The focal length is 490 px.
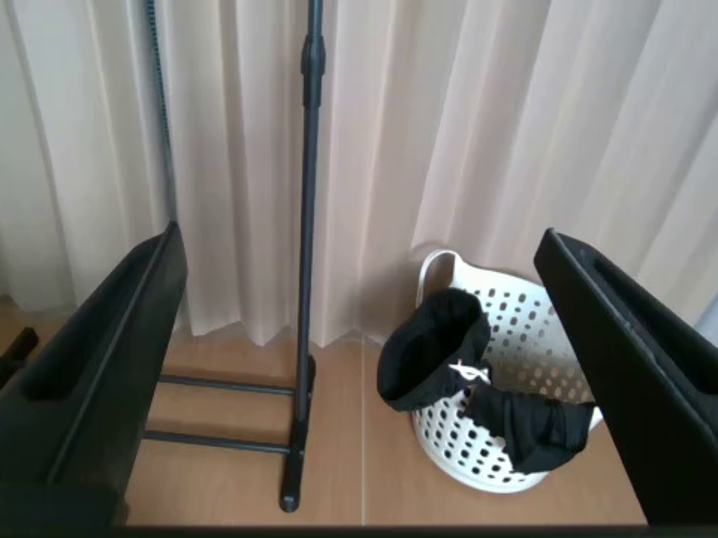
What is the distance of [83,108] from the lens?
981 millimetres

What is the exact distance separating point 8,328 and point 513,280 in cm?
132.4

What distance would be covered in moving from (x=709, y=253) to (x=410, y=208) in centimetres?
71.1

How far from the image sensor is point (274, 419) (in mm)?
1133

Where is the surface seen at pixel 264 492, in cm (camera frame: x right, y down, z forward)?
(-19.7, 46.1, 98.7)

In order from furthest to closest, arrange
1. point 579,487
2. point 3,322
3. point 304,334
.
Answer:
1. point 3,322
2. point 579,487
3. point 304,334

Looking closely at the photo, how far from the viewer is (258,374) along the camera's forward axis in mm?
1242

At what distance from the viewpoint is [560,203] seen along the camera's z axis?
110.6 cm

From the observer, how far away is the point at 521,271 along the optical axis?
1.22 meters

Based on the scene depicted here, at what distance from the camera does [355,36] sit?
88.2 centimetres

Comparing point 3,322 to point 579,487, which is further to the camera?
point 3,322

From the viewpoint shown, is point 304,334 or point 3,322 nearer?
point 304,334

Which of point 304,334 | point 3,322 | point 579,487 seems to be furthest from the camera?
point 3,322

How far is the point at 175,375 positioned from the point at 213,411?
0.14m

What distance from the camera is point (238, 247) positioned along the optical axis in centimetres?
117.4

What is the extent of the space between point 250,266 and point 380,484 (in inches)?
22.33

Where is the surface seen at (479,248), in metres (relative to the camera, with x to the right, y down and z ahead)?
(0.276, -0.046, 1.148)

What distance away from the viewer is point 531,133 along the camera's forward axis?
98.6 centimetres

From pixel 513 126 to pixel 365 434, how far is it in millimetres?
741

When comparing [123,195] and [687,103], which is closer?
[687,103]

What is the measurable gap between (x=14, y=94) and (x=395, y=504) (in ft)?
3.85

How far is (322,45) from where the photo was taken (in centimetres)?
65.0

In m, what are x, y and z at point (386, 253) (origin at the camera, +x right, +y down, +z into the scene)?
(0.065, -0.038, 1.196)
